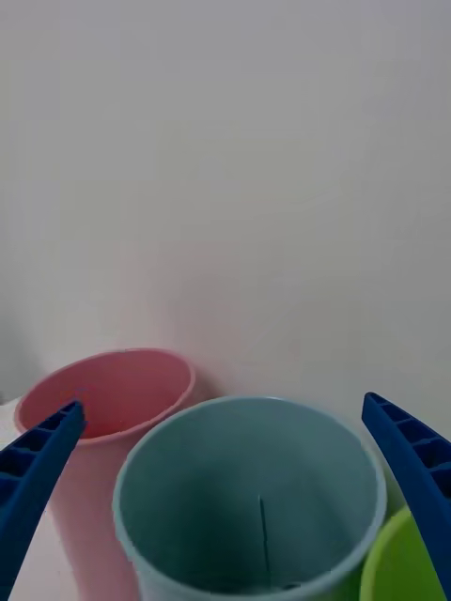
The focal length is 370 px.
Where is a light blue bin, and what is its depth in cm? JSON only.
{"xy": [249, 489], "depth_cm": 31.3}
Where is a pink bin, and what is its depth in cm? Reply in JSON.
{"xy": [103, 394], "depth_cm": 42.3}
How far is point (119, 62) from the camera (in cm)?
33.8
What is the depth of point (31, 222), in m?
0.579
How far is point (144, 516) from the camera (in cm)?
25.4
